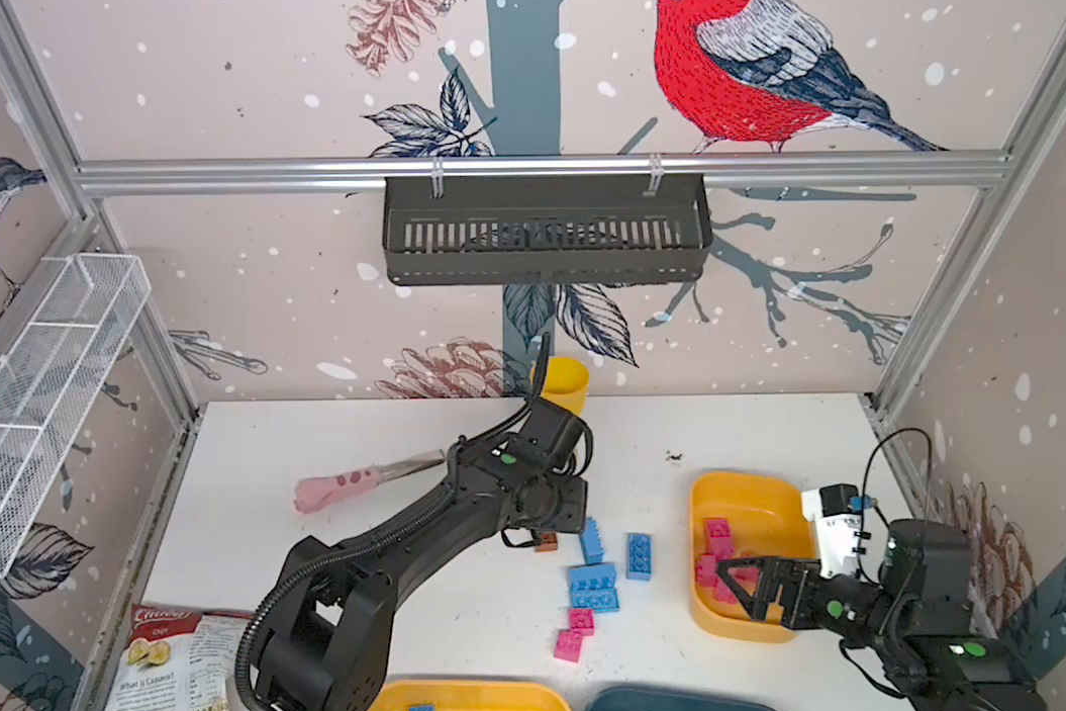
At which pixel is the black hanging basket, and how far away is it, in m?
(484, 236), 1.094 m
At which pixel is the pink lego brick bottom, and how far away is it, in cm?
(567, 646), 94.3 cm
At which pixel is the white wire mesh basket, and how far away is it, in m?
(94, 297), 0.955 m
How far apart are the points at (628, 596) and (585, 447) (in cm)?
29.0
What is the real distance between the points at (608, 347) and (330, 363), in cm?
46.9
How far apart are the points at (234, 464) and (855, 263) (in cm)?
100.8
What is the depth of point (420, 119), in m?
0.95
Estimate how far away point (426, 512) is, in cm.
63.2
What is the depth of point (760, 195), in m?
1.02
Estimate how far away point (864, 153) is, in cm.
96.4
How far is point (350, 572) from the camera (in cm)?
57.1
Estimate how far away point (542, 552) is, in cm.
105.9
